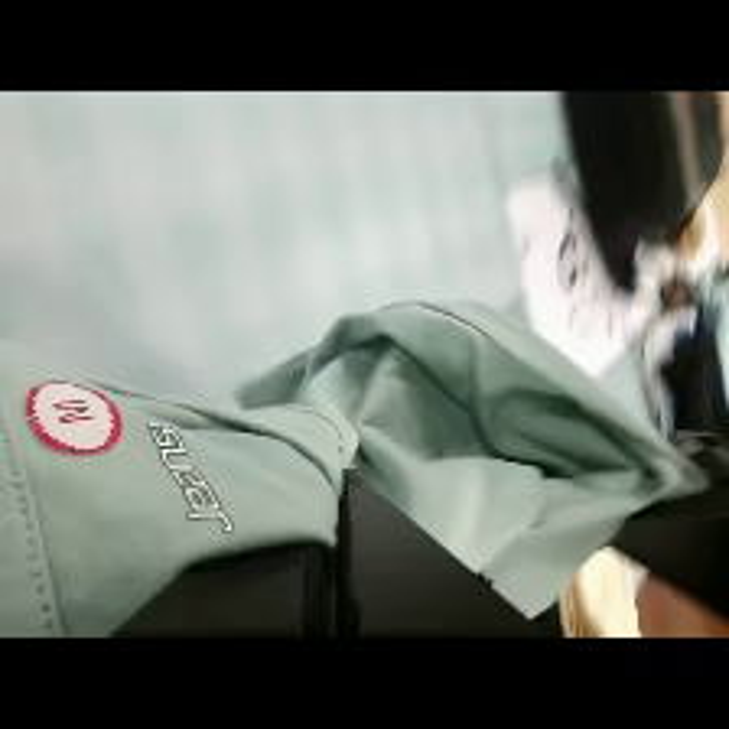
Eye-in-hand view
Input: Give me the depth of the point at (307, 180). No need to be exact. Answer in a sentence.
Output: It's 22 in away.
Input: Of the point at (496, 301) and the point at (375, 174), which one is farther from the camera? Answer in a sentence.
Output: The point at (496, 301) sits farther back.
Input: Along the viewing direction, how far away is the point at (304, 213)? No need to be exact. Answer in a sentence.
Output: That's 22 in.
